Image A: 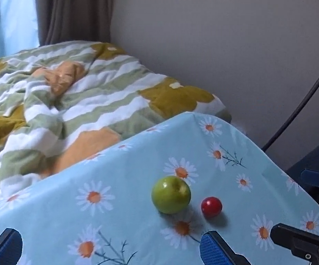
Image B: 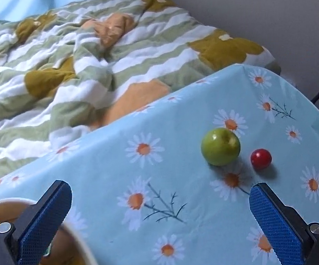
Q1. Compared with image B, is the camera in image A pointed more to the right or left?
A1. right

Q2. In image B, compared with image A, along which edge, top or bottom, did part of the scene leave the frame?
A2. top

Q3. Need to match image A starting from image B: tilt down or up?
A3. up

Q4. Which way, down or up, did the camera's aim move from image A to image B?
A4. down

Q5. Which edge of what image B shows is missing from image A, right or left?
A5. left

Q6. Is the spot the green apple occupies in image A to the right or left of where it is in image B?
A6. left

